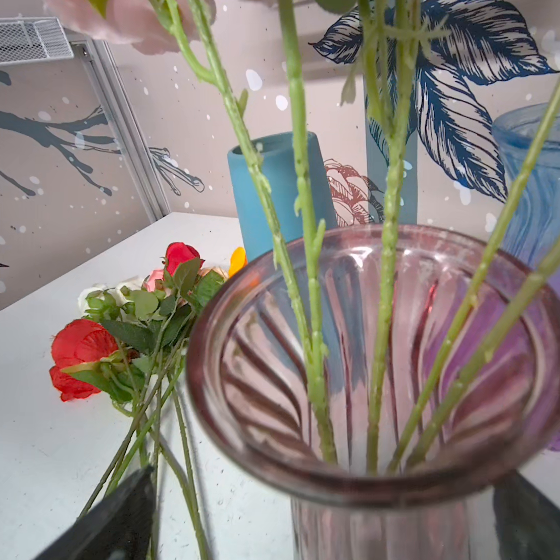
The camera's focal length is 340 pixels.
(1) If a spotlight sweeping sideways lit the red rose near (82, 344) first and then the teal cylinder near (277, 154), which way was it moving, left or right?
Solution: right
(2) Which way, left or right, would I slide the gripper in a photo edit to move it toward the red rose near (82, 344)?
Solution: left
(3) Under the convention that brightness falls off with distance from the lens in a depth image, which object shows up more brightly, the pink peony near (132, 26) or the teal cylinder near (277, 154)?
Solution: the pink peony
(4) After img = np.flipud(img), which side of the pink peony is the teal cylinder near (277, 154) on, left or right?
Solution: right
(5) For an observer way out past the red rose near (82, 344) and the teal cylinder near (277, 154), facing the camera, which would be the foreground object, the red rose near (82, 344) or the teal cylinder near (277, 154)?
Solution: the red rose
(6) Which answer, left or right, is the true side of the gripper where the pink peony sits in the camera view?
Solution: left
